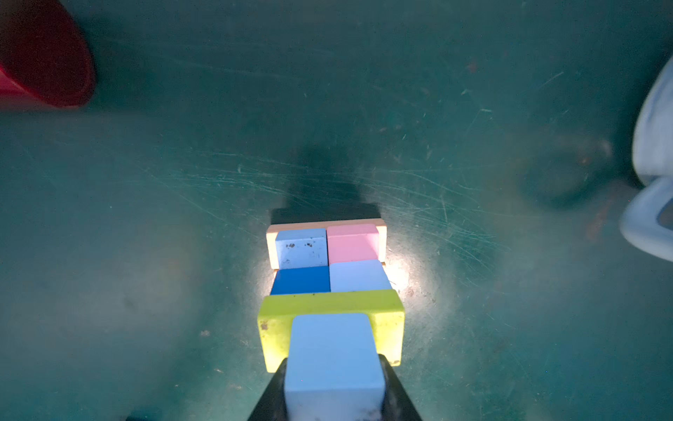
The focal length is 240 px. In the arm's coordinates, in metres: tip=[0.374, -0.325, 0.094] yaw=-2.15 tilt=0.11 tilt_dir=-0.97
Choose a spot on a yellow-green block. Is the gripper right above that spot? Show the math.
Yellow-green block: pixel (379, 303)
Going straight down, the gripper lands at: (324, 263)
Error right in the image: about 0.022 m
Error up in the image: about 0.019 m, after correcting for the viewing angle (in raw pixels, the point is below the landing spot)
Image right, in the arm's axes = (cos(yaw), sin(yaw)) = (cos(-2.15), sin(-2.15)) = (-0.547, -0.837)
Image up, in the arm's axes = (-sin(yaw), cos(yaw)) = (0.837, -0.547)
Move = error right * image right + error up * image up = 0.022 * (-0.547, -0.837) + 0.019 * (0.837, -0.547) = (0.004, -0.029) m
Goal = tip + move = (0.374, -0.325) + (0.004, -0.029) = (0.378, -0.354) m
Distance to move = sqrt(0.004^2 + (-0.029)^2) = 0.029 m
Lined up (within 0.02 m)? 0.029 >= 0.02, so no
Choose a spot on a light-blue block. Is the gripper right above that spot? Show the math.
Light-blue block: pixel (335, 382)
Going straight down, the gripper lands at: (324, 263)
Error right in the image: about 0.001 m
Error up in the image: about 0.016 m, after correcting for the viewing angle (in raw pixels, the point is below the landing spot)
Image right, in the arm's axes = (cos(yaw), sin(yaw)) = (cos(-2.15), sin(-2.15)) = (-0.547, -0.837)
Image up, in the arm's axes = (-sin(yaw), cos(yaw)) = (0.837, -0.547)
Move = error right * image right + error up * image up = 0.001 * (-0.547, -0.837) + 0.016 * (0.837, -0.547) = (0.013, -0.010) m
Goal = tip + move = (0.374, -0.325) + (0.013, -0.010) = (0.387, -0.335) m
Distance to move = sqrt(0.013^2 + (-0.010)^2) = 0.016 m
Lined up (within 0.02 m)? 0.016 < 0.02, so yes
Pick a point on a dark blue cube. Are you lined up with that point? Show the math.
Dark blue cube: pixel (302, 279)
Going straight down, the gripper lands at: (324, 263)
Error right in the image: about -0.013 m
Error up in the image: about 0.014 m, after correcting for the viewing angle (in raw pixels, the point is below the landing spot)
Image right, in the arm's axes = (cos(yaw), sin(yaw)) = (cos(-2.15), sin(-2.15)) = (-0.547, -0.837)
Image up, in the arm's axes = (-sin(yaw), cos(yaw)) = (0.837, -0.547)
Move = error right * image right + error up * image up = -0.013 * (-0.547, -0.837) + 0.014 * (0.837, -0.547) = (0.019, 0.003) m
Goal = tip + move = (0.374, -0.325) + (0.019, 0.003) = (0.393, -0.322) m
Distance to move = sqrt(0.019^2 + 0.003^2) = 0.019 m
Lined up (within 0.02 m)? 0.019 < 0.02, so yes
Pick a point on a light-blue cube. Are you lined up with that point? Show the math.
Light-blue cube: pixel (361, 275)
Going straight down, the gripper lands at: (324, 263)
Error right in the image: about 0.019 m
Error up in the image: about 0.017 m, after correcting for the viewing angle (in raw pixels, the point is below the landing spot)
Image right, in the arm's axes = (cos(yaw), sin(yaw)) = (cos(-2.15), sin(-2.15)) = (-0.547, -0.837)
Image up, in the arm's axes = (-sin(yaw), cos(yaw)) = (0.837, -0.547)
Move = error right * image right + error up * image up = 0.019 * (-0.547, -0.837) + 0.017 * (0.837, -0.547) = (0.004, -0.025) m
Goal = tip + move = (0.374, -0.325) + (0.004, -0.025) = (0.378, -0.350) m
Distance to move = sqrt(0.004^2 + (-0.025)^2) = 0.025 m
Lined up (within 0.02 m)? 0.025 >= 0.02, so no
